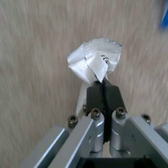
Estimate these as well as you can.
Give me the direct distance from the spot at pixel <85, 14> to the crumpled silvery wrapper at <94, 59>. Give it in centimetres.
8.8 centimetres

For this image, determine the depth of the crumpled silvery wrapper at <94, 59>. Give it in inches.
5.2 inches

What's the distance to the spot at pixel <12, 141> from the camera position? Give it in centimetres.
14.4 centimetres

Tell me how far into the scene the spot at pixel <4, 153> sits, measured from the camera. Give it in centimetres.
14.1 centimetres

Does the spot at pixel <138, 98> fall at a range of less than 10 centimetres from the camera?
no

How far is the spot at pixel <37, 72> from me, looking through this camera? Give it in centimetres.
16.2 centimetres

